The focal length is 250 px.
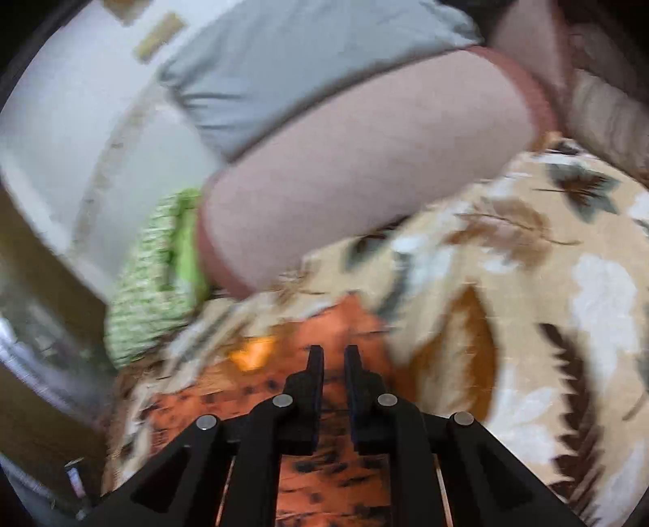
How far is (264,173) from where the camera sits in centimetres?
38.7

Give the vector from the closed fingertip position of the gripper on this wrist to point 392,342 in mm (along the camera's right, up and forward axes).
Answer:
(61, -19, 106)

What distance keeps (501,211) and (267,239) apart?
36.0cm

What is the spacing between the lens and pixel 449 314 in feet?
0.695

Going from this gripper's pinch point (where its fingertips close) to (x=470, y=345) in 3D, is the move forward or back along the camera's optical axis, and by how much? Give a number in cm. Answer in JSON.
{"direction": "forward", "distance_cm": 5.4}

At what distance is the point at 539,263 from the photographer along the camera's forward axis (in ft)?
0.591

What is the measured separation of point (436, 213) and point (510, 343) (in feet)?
0.700

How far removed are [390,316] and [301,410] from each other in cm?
19.2

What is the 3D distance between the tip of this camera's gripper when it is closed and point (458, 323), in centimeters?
13.6

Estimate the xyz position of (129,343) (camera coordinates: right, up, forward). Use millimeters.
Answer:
(-521, -152, 485)

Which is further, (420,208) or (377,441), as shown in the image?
(420,208)

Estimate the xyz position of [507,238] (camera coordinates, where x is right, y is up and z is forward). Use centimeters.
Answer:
(19.7, 5.2, 22.1)

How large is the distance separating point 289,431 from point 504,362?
0.181 metres

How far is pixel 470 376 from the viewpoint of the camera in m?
0.169

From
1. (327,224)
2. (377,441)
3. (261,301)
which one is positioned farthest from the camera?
(261,301)

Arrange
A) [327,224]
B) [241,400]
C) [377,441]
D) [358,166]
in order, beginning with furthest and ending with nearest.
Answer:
[327,224]
[358,166]
[241,400]
[377,441]

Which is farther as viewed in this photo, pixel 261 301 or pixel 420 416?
pixel 261 301

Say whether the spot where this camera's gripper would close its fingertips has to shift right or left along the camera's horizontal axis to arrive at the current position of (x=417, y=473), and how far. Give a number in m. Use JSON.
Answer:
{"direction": "right", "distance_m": 0.021}

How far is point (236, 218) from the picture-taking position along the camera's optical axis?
1.349 ft

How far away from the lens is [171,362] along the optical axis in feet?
1.441

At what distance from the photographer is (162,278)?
17.29 inches

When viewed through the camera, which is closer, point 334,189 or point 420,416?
point 420,416

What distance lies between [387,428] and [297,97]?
492 millimetres

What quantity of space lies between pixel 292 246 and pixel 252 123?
0.266 metres

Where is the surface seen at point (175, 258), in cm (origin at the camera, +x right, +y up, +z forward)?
(-34.9, 6.3, 48.8)

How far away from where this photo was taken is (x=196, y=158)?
1.862 feet

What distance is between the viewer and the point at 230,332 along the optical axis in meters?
0.422
